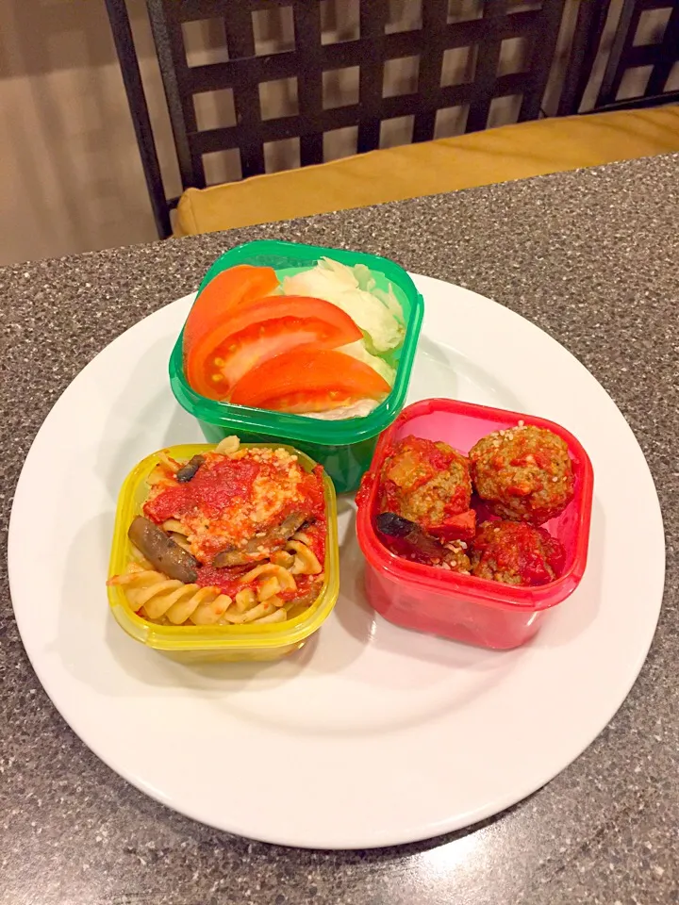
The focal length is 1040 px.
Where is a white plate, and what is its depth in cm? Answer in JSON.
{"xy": [363, 668], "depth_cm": 41.8}
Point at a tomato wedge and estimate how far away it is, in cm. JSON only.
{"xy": [263, 338], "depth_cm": 42.9}
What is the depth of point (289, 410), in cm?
42.7
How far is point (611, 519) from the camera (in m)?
0.439
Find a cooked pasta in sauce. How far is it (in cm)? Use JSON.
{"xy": [228, 539], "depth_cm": 40.3}
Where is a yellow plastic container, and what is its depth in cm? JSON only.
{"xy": [217, 633], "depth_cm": 38.3}
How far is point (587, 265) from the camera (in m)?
0.556
